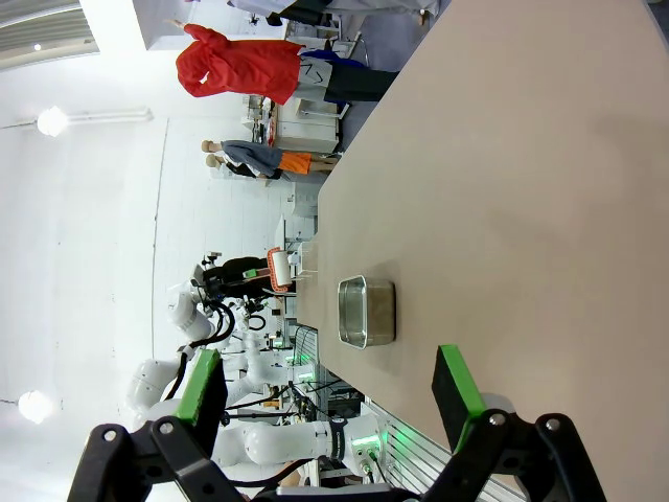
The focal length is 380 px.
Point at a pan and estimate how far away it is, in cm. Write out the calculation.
Position in the image: (366, 310)
Edges: (366, 277), (366, 347)
Span in the image = 347 − 277 = 70 px
Actual span ≈ 11.4 cm
Depth = focal length × actual span ÷ span in the image = 380 × 11.4 ÷ 70 = 61.9 cm
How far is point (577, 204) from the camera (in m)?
0.258
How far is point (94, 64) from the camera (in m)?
3.790
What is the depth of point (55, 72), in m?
3.672
